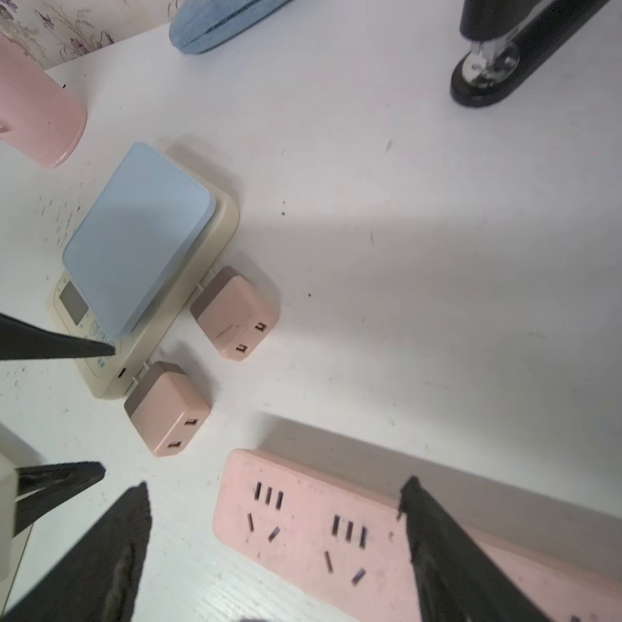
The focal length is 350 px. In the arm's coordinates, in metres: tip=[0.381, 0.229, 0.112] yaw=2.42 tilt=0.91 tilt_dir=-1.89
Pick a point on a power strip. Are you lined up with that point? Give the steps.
Power strip: pixel (307, 534)
Where the gripper would land if lowered vertically: (353, 482)
Gap right in the picture ≈ -0.023 m
Gap up in the picture ≈ -0.021 m
Picture right, in the arm's axes = (cos(yaw), sin(yaw)) = (cos(2.42), sin(2.42)) = (-0.751, 0.661)
Picture up, in the arm's axes = (-sin(yaw), cos(yaw)) = (-0.661, -0.751)
Move = gap right * picture right + gap up * picture up = -0.023 * (-0.751, 0.661) + (-0.021) * (-0.661, -0.751) = (0.031, 0.001) m
Goal = tip + move = (0.381, 0.229) + (0.031, 0.001) = (0.412, 0.230) m
Length of the move = sqrt(0.031^2 + 0.001^2) = 0.031 m
Lined up (within 0.02 m)? 0.031 >= 0.02, so no
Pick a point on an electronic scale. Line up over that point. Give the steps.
Electronic scale: pixel (141, 242)
Where the gripper would land if lowered vertically: (353, 482)
Gap right in the picture ≈ -0.150 m
Gap up in the picture ≈ 0.151 m
Picture right, in the arm's axes = (cos(yaw), sin(yaw)) = (cos(2.42), sin(2.42)) = (-0.751, 0.661)
Picture up, in the arm's axes = (-sin(yaw), cos(yaw)) = (-0.661, -0.751)
Move = gap right * picture right + gap up * picture up = -0.150 * (-0.751, 0.661) + 0.151 * (-0.661, -0.751) = (0.013, -0.213) m
Goal = tip + move = (0.381, 0.229) + (0.013, -0.213) = (0.394, 0.016) m
Length of the move = sqrt(0.013^2 + (-0.213)^2) = 0.213 m
Already lined up (within 0.02 m)? 0.213 >= 0.02, so no
